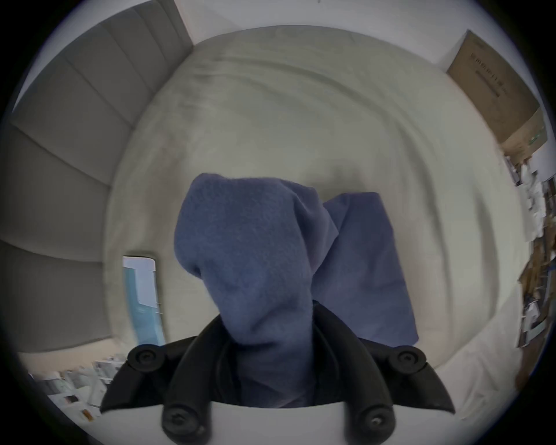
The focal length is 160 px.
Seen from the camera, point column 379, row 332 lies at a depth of 5.5 in.
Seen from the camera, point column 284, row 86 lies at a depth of 9.0 in.
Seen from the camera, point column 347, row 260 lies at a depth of 6.1 in.
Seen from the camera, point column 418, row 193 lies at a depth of 6.8 in.
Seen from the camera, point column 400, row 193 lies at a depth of 6.9 in.
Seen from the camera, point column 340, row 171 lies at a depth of 7.4 in.
